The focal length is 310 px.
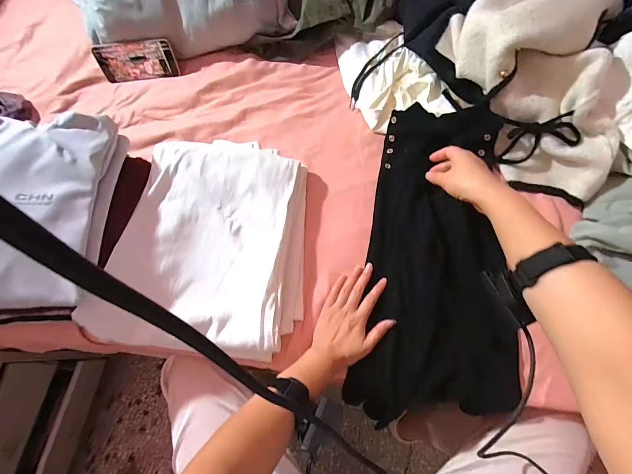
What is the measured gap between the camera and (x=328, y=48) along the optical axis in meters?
0.721

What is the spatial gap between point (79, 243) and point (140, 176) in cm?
15.8

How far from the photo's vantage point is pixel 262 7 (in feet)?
2.189

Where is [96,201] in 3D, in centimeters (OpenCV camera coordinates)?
(-32.7, -5.2, 45.6)

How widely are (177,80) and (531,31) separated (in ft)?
2.343

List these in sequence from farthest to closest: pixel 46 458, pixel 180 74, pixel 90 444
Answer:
1. pixel 90 444
2. pixel 46 458
3. pixel 180 74

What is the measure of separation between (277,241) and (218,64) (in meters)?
0.507

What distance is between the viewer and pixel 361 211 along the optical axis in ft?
1.857

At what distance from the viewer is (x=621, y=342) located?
0.766ft

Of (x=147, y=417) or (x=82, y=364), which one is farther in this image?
(x=147, y=417)

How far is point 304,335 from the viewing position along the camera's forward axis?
0.503 m

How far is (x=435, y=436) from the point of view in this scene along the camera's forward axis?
722 mm

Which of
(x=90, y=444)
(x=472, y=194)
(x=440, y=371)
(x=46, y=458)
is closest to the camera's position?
(x=472, y=194)

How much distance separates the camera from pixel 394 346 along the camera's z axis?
1.603ft

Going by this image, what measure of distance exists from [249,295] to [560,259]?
0.400 meters

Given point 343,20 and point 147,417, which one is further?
point 147,417

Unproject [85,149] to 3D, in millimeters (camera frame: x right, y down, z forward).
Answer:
(-351, -133, 465)

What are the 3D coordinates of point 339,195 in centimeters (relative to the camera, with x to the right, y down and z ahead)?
(4.4, -7.9, 58.0)

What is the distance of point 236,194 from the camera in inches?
20.88

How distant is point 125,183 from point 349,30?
57.5 centimetres

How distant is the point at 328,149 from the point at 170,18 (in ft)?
1.473

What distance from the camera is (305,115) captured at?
0.658 meters
